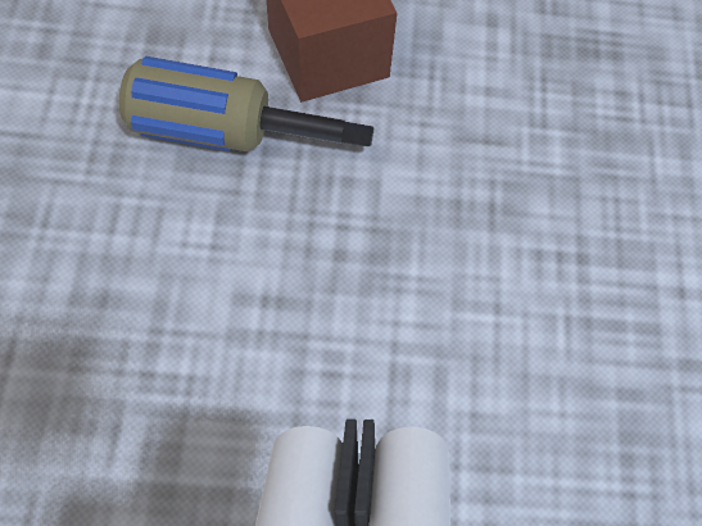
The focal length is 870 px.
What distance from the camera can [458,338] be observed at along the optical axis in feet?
0.91

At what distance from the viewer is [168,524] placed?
24.9 centimetres

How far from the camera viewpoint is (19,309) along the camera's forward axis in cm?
27.6

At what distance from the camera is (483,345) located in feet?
0.90

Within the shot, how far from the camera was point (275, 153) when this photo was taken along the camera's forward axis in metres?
0.30

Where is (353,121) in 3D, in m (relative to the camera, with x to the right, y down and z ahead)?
(0.001, -0.051, 0.310)

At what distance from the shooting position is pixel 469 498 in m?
0.25

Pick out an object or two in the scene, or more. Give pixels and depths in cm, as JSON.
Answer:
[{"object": "screwdriver", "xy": [216, 109], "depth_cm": 28.2}, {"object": "block", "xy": [330, 26], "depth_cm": 28.5}]

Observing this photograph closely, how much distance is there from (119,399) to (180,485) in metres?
0.03

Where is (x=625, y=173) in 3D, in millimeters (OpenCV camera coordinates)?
(99, -32, 305)

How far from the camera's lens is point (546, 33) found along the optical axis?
0.33 m

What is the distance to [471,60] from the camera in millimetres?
324
